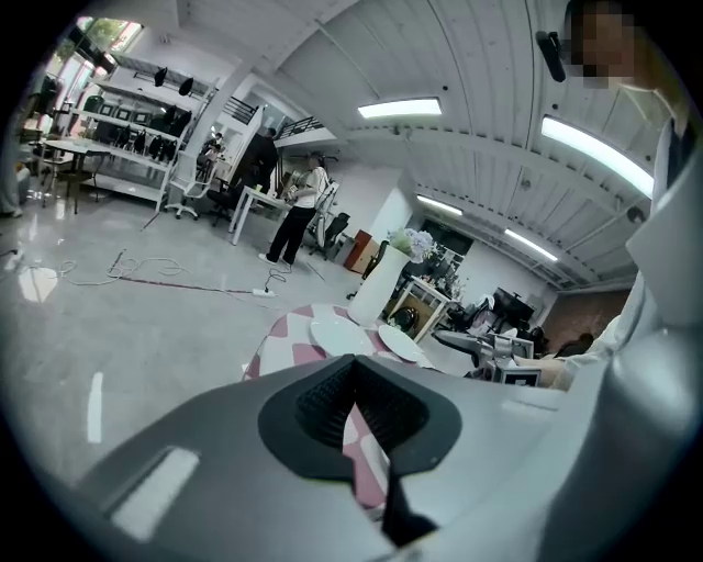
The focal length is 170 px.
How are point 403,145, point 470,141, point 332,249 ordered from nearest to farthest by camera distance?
point 470,141 → point 403,145 → point 332,249

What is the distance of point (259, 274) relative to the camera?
1665mm

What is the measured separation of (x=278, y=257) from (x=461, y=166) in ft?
11.11

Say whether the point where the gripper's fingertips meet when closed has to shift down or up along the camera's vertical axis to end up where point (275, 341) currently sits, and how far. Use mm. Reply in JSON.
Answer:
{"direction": "down", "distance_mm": 54}

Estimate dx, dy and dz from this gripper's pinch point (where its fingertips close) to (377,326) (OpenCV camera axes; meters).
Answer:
(0.066, 0.100, 0.395)

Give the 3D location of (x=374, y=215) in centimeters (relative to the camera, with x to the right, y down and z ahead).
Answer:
(49.0, -149.8, 385.0)

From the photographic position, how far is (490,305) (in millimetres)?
2736

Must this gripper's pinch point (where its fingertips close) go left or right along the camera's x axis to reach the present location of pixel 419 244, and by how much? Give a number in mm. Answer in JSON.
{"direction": "right", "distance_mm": 138}

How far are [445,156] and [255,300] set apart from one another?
11.592 feet

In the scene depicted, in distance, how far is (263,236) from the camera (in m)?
2.77

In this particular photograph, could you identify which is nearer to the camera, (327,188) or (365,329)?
(365,329)

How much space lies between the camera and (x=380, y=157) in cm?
356.2

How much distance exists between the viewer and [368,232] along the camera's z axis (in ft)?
12.75

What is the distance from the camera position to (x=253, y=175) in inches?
87.31

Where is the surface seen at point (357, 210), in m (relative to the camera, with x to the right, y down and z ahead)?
(0.099, -1.735, 4.084)

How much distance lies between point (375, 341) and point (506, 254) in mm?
5299

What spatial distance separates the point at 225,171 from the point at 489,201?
6544 mm

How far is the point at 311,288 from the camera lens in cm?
204.3

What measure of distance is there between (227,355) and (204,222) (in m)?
2.35

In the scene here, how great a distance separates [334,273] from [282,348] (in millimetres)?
2846

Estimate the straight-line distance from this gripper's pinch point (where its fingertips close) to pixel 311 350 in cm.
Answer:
20.3

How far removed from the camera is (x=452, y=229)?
4.51m

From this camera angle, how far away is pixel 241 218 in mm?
1813

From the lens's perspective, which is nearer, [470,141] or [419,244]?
[419,244]

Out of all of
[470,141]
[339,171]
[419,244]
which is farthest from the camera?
[339,171]

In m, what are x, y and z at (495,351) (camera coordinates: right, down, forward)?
(0.216, 0.113, 0.194)

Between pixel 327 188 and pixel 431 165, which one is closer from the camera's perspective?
pixel 327 188
